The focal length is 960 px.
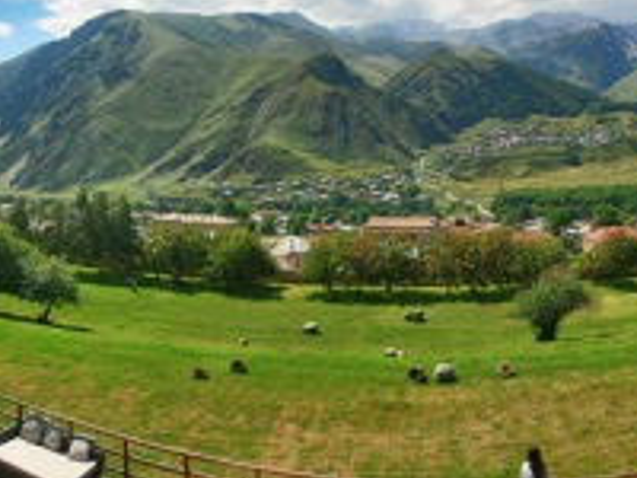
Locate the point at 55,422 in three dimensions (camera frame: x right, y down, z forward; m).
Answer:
(-4.33, 3.08, 16.10)

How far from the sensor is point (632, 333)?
194 ft

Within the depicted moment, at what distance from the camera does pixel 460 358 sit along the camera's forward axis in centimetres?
5113

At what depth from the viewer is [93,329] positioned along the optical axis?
6450cm

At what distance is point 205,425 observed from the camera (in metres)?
31.8

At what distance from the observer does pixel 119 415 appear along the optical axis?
32883 mm

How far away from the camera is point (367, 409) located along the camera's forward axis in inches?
1313

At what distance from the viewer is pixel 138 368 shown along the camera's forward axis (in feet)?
129

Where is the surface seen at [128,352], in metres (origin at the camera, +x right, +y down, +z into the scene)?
(-8.48, 5.22, 43.96)

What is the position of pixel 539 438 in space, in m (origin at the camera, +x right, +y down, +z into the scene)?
(6.99, 6.23, 29.29)

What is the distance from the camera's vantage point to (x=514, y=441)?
29264 mm

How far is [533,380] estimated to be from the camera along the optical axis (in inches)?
1447
